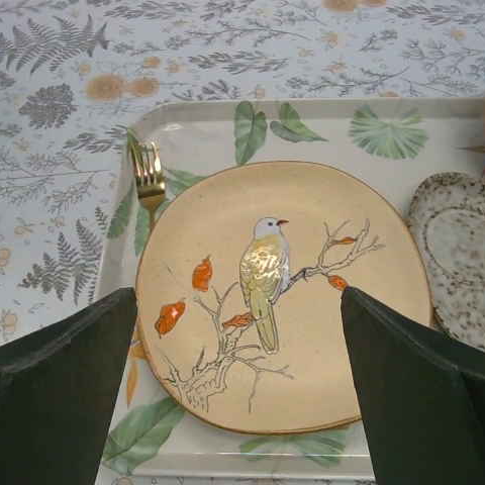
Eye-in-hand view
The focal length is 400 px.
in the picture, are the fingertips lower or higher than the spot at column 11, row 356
Higher
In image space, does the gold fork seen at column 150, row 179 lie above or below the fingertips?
Above
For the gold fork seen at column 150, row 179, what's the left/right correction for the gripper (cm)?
7.8 cm left
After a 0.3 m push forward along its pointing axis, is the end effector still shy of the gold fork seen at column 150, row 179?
No
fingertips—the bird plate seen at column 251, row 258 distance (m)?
0.151 m
